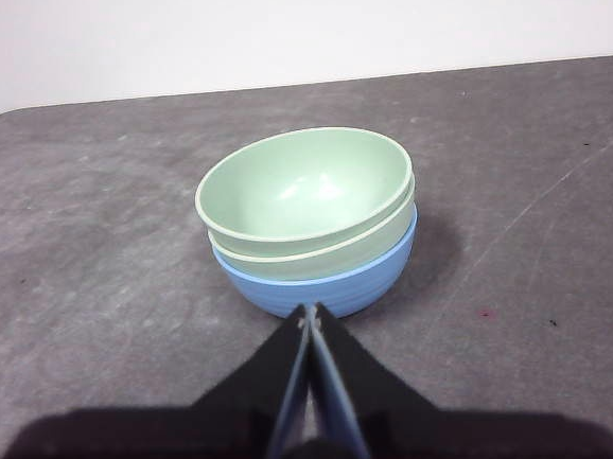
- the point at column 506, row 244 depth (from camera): 34.7 centimetres
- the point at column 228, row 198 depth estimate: 34.5 centimetres
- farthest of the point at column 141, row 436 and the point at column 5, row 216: the point at column 5, row 216
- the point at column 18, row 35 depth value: 87.9 centimetres
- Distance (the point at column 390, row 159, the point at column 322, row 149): 6.7 centimetres
